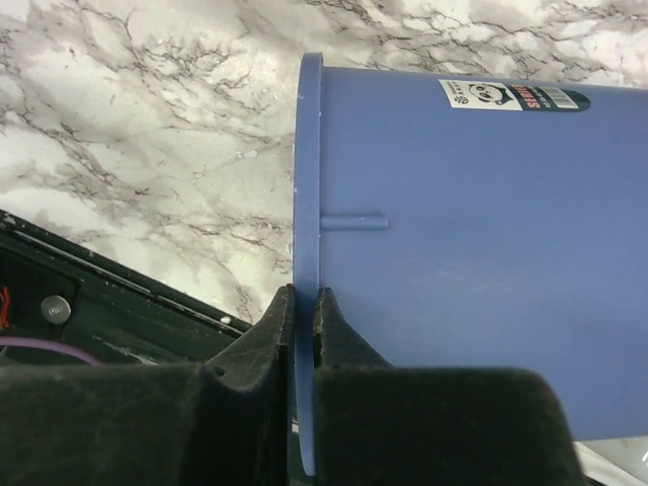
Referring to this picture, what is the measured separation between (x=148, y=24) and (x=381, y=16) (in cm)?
20.7

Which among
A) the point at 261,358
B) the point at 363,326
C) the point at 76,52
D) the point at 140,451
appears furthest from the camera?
the point at 76,52

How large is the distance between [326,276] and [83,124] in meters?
0.34

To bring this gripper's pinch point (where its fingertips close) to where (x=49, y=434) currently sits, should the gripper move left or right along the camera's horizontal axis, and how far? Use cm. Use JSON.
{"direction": "left", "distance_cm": 1.6}

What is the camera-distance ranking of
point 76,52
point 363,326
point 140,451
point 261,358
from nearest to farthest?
1. point 140,451
2. point 261,358
3. point 363,326
4. point 76,52

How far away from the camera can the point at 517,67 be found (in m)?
0.35

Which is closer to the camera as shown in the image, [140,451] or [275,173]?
[140,451]

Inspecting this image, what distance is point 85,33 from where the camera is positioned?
0.35 metres

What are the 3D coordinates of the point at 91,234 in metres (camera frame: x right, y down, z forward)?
(-0.233, -0.011, 0.389)

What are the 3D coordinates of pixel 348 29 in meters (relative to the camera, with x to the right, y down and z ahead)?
(0.019, -0.189, 0.345)

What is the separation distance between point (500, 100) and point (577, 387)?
119mm

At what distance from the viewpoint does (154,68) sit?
0.36 m

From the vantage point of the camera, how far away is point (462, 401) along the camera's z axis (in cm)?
3.2

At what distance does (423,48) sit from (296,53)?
11.2cm

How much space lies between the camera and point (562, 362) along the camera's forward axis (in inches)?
5.83

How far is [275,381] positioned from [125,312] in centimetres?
37.6

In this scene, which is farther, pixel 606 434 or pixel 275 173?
pixel 275 173

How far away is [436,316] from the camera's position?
0.475 feet

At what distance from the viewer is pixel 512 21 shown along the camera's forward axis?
13.36 inches

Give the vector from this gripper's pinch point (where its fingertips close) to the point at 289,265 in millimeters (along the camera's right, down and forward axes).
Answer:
(-31, 0, 238)

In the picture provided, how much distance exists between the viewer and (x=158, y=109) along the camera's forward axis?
364mm

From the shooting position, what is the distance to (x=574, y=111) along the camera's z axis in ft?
0.53

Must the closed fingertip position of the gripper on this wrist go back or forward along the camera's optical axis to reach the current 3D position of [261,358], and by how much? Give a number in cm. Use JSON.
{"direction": "back", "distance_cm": 6.6}

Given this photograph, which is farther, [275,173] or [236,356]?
[275,173]

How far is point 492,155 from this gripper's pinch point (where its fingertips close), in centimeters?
8.8

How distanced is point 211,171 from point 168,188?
0.148 ft

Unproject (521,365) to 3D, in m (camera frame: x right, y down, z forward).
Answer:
(0.072, 0.044, 0.146)
